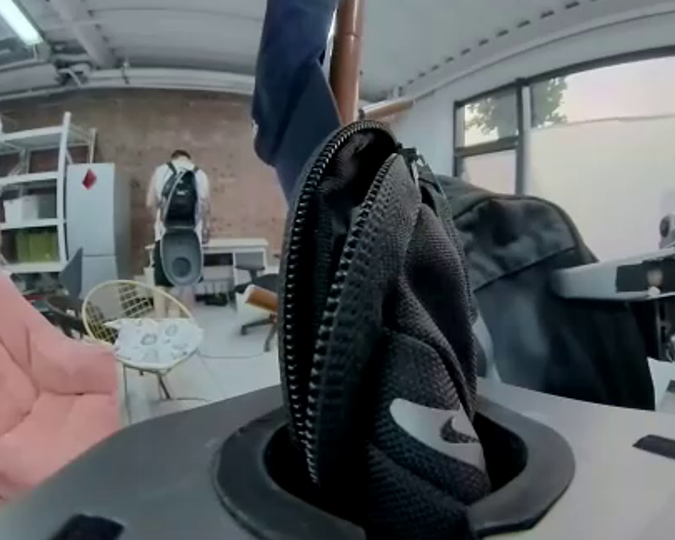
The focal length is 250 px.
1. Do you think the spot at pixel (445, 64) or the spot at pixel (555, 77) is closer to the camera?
The spot at pixel (555, 77)
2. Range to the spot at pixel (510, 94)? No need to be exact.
6 feet
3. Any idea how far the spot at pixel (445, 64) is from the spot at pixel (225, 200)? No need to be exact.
10 feet
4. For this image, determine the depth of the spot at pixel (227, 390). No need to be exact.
5 feet
